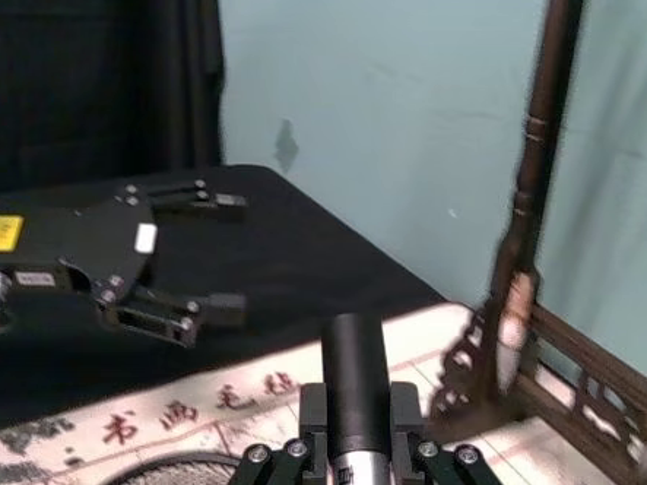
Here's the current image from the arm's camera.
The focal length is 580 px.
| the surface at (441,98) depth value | 482 millimetres |
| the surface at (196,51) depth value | 868 millimetres |
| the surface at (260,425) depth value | 372 millimetres |
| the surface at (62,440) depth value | 356 millimetres |
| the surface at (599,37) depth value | 347 millimetres |
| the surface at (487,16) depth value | 421 millimetres |
